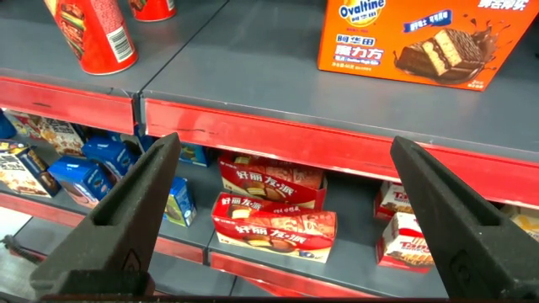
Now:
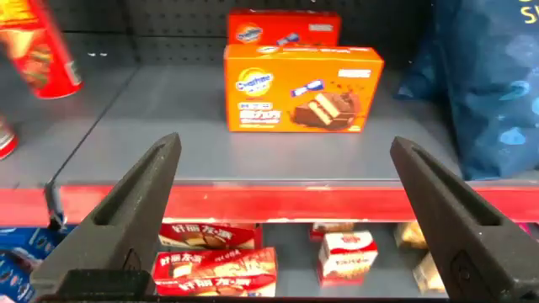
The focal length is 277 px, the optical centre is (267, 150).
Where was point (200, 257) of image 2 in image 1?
[259, 205]
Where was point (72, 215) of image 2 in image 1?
[152, 127]
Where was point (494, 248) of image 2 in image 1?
on the gripper
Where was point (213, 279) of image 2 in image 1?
[269, 229]
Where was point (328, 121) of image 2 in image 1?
[443, 71]
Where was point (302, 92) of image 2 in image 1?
[420, 26]
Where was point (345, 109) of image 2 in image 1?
[472, 56]
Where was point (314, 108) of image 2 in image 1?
[429, 50]
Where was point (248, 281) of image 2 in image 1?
[303, 239]
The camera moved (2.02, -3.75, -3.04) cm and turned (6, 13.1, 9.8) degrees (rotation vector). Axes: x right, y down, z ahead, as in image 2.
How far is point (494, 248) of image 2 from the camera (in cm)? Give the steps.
Same point in image 1: it moves with the camera, so can't triangulate
Estimated depth ~ 6.9 cm
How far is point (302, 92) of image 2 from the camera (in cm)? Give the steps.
Same point in image 1: (420, 26)
Lens distortion: small
Corrected for the turn = (420, 26) rotated by (-6, -13.1, -9.8) degrees = (324, 52)
Parallax in y = 52 - 92 = -40 px
Pixels from centre = 52 - 150 = -98 px
Depth = (focal length * move down - pixels from centre * move ahead) / parallax = (277 * (-3.75) - (-98) * (-3.04)) / (-40) = (-1038.75 - 297.92) / (-40) = -1336.67 / (-40) = 33.4 cm
